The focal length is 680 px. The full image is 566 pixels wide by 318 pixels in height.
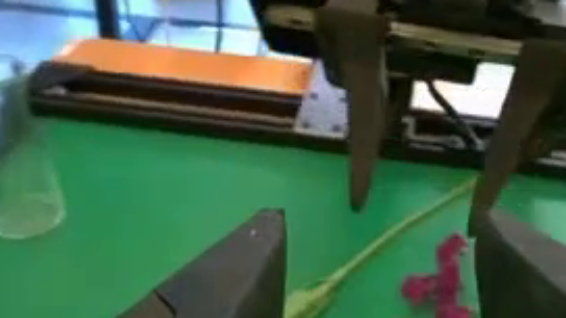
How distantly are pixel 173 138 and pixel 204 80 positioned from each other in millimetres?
103

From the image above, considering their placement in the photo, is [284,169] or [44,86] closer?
[284,169]

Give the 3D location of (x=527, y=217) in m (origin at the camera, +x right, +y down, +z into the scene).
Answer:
(0.222, 0.052, 0.602)

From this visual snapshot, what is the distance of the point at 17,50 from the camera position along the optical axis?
2578 millimetres

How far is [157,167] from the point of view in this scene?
65.0 cm

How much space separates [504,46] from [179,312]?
23.2 cm

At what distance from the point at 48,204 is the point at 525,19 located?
0.437 metres

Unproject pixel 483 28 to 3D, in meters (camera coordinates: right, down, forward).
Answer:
(0.081, -0.053, 0.266)

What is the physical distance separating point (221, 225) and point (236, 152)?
0.105 meters

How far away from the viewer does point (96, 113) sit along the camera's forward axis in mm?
705

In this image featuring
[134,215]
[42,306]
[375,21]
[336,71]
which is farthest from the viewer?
[134,215]

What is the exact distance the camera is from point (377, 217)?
23.55 inches

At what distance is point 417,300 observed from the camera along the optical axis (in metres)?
0.521

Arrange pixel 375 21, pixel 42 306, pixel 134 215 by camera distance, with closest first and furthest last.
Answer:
pixel 375 21 < pixel 42 306 < pixel 134 215

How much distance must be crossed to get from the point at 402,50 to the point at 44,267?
0.376m

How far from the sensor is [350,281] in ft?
1.763

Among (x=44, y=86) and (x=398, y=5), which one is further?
(x=44, y=86)

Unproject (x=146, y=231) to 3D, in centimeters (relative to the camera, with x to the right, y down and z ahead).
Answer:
(-11.4, 6.0, 58.0)

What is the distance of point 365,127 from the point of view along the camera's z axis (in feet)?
0.909

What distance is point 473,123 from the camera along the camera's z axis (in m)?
0.692

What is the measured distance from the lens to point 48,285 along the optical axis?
0.530 meters

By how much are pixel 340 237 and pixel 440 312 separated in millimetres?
111
